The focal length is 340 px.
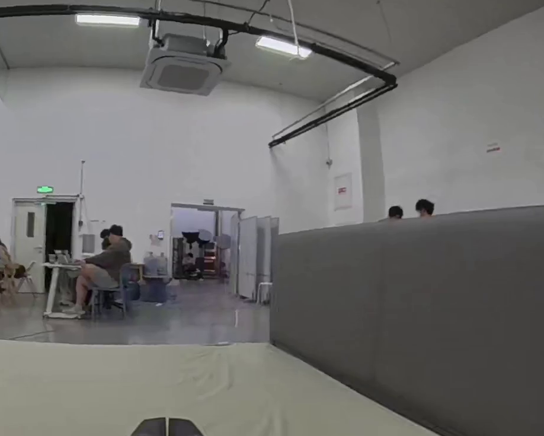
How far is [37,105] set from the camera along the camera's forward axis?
6.001m

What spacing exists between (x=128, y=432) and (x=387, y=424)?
0.623 m

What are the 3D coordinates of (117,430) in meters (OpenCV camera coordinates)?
(-0.307, 0.455, 0.562)

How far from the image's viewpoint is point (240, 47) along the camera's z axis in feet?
22.341

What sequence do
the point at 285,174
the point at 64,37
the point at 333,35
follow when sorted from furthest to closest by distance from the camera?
the point at 285,174
the point at 64,37
the point at 333,35

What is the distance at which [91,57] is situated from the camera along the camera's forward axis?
6.342 m

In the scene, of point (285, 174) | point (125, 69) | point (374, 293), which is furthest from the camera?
point (285, 174)

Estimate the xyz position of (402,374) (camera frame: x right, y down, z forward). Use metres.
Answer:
(0.363, 0.376, 0.788)

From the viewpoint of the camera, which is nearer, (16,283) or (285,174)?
(16,283)

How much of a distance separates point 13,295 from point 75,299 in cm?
169.2

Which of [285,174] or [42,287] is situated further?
[285,174]

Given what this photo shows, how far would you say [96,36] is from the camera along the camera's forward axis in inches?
222.86

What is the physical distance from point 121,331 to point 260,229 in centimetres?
404.7

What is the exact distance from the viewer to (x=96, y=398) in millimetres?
694

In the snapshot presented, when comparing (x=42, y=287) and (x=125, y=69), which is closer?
(x=42, y=287)

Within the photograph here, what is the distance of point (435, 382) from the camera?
0.691 metres

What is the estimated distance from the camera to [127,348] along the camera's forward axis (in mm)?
1208

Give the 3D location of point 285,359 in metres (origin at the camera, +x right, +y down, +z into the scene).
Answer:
(0.076, 0.548, 1.267)

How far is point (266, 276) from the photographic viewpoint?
6.943m

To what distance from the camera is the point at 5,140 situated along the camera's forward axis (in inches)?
219.78

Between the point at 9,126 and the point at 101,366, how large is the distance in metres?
7.359

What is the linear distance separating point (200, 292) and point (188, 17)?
19.422ft

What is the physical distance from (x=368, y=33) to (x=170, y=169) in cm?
519.3
